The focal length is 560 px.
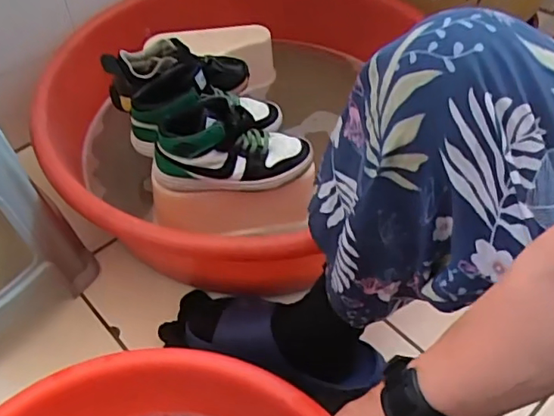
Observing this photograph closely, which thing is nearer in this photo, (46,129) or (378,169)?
(378,169)

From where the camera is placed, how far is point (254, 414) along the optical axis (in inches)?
24.48

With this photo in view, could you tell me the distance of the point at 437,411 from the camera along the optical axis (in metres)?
0.371

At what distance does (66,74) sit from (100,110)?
0.246ft

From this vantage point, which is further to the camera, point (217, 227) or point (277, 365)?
point (217, 227)

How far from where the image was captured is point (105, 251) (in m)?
0.894

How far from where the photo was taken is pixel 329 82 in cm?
109.1

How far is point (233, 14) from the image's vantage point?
98.4 cm

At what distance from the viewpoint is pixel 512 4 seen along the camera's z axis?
3.277 feet

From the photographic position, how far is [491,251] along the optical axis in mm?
420

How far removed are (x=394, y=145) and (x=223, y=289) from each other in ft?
1.454

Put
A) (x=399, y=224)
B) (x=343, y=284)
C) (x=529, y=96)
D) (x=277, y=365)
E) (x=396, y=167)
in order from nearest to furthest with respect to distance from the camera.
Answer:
(x=529, y=96) < (x=396, y=167) < (x=399, y=224) < (x=343, y=284) < (x=277, y=365)

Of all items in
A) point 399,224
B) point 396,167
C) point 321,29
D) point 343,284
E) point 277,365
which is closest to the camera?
point 396,167

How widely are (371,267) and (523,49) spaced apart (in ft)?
0.769

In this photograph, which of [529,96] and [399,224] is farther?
[399,224]

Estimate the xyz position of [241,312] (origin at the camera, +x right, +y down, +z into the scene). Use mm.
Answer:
(-47, 135, 722)

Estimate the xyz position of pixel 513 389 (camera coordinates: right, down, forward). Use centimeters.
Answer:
(14.2, 11.0, 34.1)

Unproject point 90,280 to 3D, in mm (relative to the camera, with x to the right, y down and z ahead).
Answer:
(-287, 112, 850)

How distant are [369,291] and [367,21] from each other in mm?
618

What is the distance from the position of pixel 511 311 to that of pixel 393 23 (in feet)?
2.644

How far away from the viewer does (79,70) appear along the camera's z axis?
0.866 metres

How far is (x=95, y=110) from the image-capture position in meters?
0.885

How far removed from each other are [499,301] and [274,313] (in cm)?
41.7
